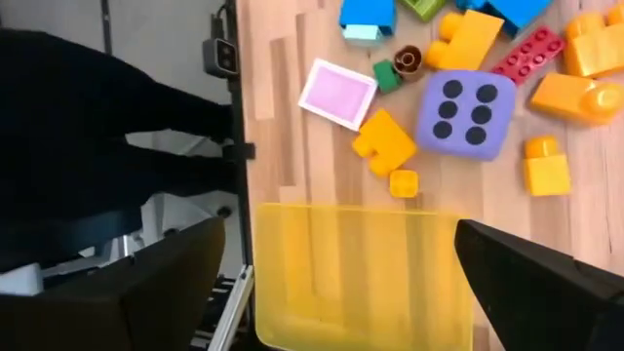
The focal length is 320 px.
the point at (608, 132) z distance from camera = 0.312 m
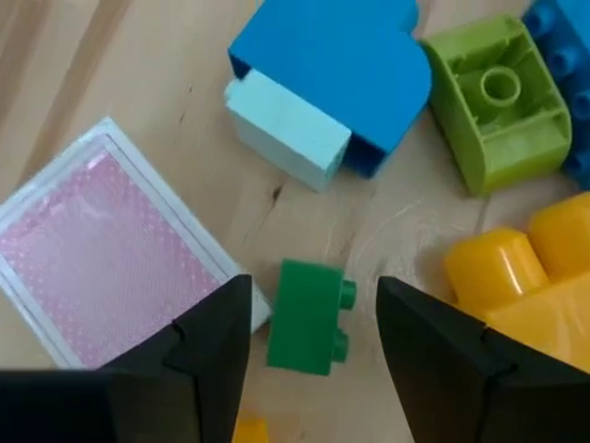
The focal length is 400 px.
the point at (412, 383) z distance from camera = 0.085 m
